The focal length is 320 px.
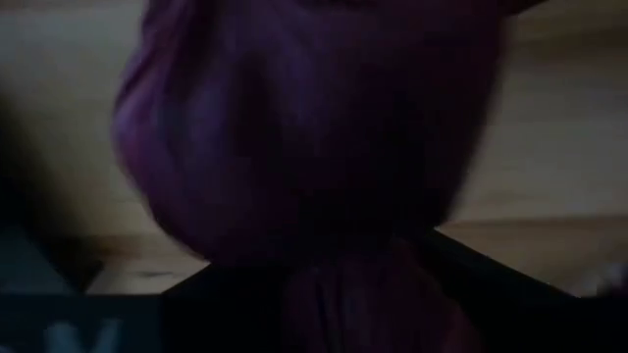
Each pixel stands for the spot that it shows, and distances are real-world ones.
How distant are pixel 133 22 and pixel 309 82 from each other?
55 millimetres

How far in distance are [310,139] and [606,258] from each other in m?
0.156

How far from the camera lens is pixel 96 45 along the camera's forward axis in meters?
0.096

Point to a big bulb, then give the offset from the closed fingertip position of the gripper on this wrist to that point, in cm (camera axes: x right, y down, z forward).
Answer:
[305,127], offset (-1.3, -3.3, -2.1)

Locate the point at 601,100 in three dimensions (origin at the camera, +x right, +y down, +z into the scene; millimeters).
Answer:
(94, -26, 103)

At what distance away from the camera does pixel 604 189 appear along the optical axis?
0.123 meters

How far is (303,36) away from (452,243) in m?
0.069

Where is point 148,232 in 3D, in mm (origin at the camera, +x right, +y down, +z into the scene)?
(-75, 24, 142)

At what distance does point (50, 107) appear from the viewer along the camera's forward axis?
108mm

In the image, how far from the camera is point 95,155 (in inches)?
4.65

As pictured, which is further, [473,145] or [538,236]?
[538,236]

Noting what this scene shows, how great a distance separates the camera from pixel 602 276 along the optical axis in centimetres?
15.2

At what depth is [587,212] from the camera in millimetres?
130

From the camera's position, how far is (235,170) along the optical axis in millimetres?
84

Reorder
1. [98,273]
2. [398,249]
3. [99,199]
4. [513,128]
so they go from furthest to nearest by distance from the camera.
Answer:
[98,273] → [99,199] → [513,128] → [398,249]

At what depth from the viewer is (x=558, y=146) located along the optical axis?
0.113m

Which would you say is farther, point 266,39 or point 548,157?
point 548,157

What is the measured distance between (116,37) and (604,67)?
0.490ft
